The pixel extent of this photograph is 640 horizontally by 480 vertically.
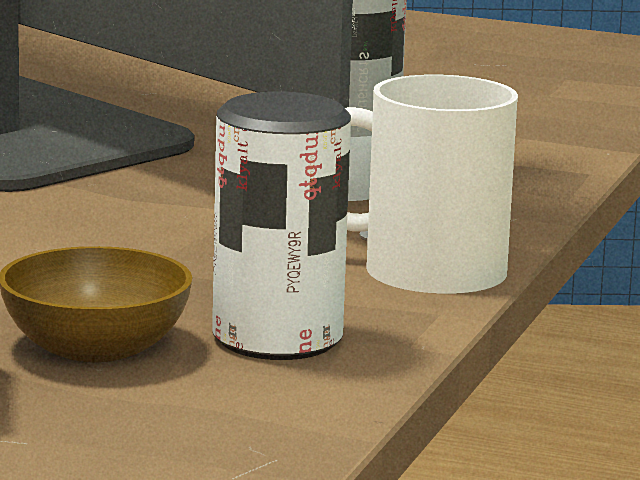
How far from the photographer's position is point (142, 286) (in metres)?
1.224

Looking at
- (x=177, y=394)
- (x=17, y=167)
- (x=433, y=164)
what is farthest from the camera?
(x=17, y=167)

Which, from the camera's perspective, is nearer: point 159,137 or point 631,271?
point 159,137

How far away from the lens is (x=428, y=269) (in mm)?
1288

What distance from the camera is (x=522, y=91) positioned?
1.713 metres

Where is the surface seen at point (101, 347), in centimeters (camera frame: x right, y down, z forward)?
(-10.5, 5.2, 115.6)

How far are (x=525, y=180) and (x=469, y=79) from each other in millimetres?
185

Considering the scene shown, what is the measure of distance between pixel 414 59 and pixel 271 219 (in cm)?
65.0

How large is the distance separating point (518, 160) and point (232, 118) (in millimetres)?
418

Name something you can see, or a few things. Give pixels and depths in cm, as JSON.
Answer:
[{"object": "bowl", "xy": [95, 287], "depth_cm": 122.8}, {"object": "mug", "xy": [439, 182], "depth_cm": 127.3}]

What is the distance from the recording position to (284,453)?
107.8 centimetres

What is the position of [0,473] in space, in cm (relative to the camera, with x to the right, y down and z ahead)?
(-13.9, 10.2, 104.7)

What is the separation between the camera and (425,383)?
1165 millimetres

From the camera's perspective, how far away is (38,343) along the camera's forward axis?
117.0 cm

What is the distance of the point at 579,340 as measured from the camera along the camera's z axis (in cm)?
379.8

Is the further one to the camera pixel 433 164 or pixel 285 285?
pixel 433 164

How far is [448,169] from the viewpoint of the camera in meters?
1.270

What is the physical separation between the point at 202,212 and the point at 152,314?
10.50 inches
